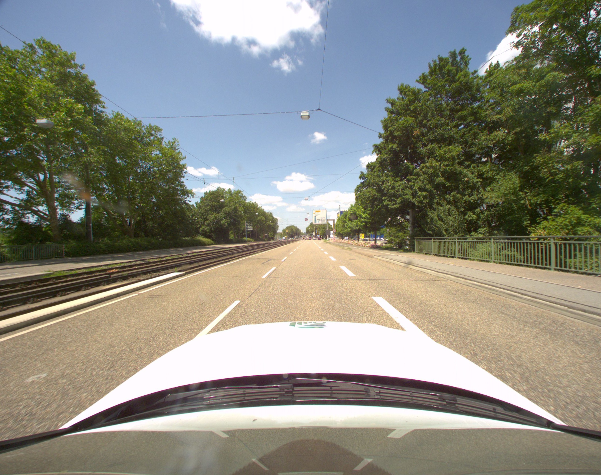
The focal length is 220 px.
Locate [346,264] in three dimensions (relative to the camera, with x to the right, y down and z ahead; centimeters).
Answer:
(222, 144, 1181)

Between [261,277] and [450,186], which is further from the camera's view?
[450,186]

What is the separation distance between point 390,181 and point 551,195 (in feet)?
28.5

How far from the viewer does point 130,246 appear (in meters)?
27.2

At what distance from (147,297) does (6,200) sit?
82.9 feet

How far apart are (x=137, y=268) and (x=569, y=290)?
618 inches

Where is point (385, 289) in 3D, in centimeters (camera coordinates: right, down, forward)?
(217, 142, 604)

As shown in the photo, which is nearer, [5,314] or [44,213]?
[5,314]

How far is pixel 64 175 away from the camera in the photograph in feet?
75.5

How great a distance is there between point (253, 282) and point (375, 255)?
10.9 meters

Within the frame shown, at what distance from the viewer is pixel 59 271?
10.3 metres

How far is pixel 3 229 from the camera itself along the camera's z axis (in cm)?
2220

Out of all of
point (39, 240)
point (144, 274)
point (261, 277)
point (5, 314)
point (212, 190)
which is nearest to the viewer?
point (5, 314)

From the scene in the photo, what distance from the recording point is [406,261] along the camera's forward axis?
1111cm

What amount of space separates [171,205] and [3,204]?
14382mm

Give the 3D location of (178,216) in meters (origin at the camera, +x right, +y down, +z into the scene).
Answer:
(-20.92, -3.26, 37.16)

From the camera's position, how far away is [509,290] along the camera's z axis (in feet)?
17.7

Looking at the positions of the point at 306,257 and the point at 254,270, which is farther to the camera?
the point at 306,257

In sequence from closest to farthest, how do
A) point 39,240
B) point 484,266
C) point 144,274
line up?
point 484,266
point 144,274
point 39,240

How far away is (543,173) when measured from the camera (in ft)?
40.4

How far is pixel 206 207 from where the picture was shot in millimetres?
53181

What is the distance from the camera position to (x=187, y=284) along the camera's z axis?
6.94m

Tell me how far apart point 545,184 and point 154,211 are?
4154 centimetres
